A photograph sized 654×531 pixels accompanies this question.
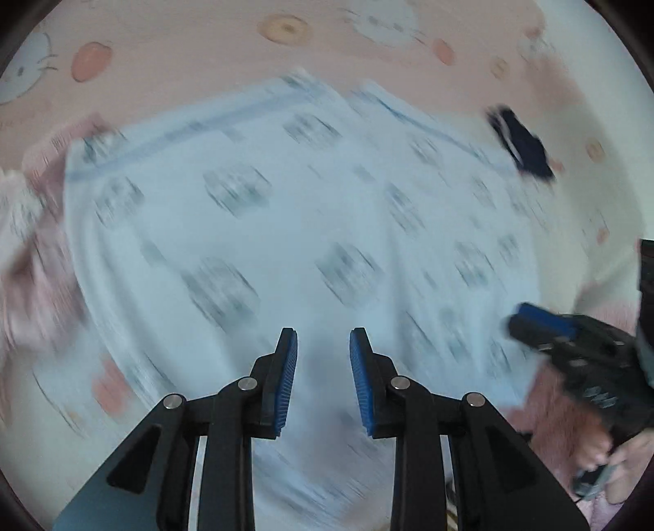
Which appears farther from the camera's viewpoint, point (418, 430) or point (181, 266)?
point (181, 266)

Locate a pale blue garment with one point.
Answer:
[285,213]

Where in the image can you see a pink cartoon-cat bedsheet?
(184,61)

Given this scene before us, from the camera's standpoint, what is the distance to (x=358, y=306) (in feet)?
0.539

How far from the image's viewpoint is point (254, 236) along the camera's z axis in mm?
160

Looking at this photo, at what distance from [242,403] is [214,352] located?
0.085 metres

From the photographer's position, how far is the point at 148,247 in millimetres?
144

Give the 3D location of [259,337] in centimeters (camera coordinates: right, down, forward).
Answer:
(-4.0, 4.0, 14.7)

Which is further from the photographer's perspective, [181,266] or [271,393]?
[181,266]

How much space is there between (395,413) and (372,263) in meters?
0.118

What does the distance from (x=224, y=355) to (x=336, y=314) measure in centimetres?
7.6

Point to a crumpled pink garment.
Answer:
(32,246)

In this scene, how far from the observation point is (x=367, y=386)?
0.080 metres

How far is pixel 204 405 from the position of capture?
69mm

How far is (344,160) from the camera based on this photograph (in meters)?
0.191

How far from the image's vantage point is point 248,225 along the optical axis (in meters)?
0.161

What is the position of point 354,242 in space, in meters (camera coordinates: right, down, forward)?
(0.022, -0.021, 0.175)

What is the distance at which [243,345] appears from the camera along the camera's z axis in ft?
0.473

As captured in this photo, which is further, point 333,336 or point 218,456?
point 333,336
